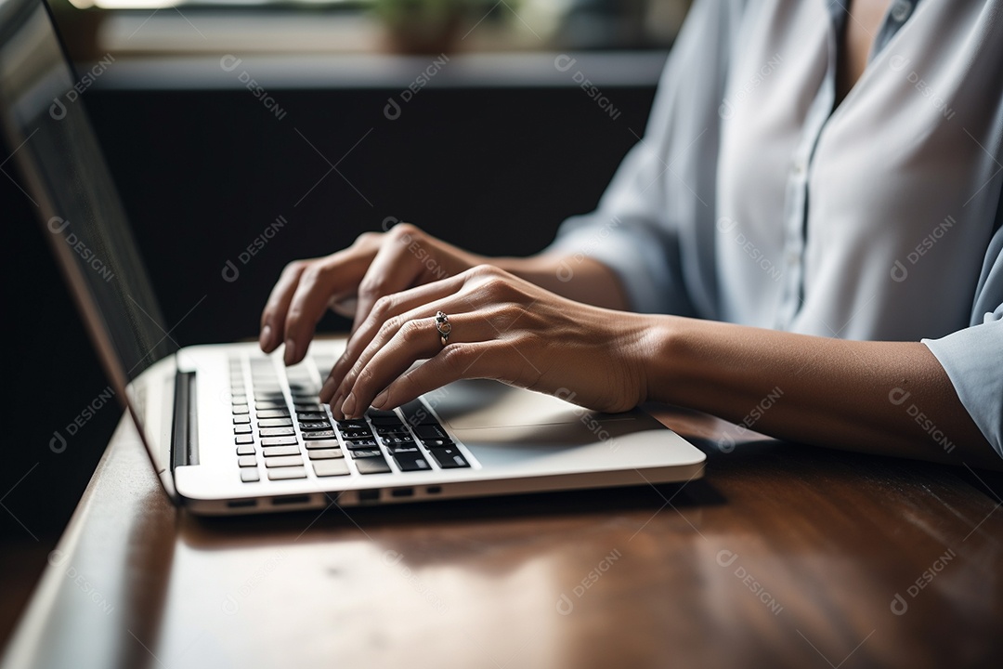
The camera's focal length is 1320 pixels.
Question: Tell me the distance from the camera to point 286,325.
Answer: 75 centimeters

Question: Tell me the distance from the camera to the laptop keyboard.
Answer: 62 centimeters

Question: Tell me the distance from the camera to point 597,336.
Answer: 66 centimeters

Question: Tell me the distance from the camera to point 842,253.
Answer: 77 centimeters

Question: Tell me the distance from the camera to point 146,555.
Answer: 54 centimeters

Question: Estimate how far point 286,325 lies from the laptop keyboard seen at 320,437 in the physical scene.
Answer: 15 centimeters

Question: Find the distance between point 597,336 and point 146,555.
Answer: 24 centimeters

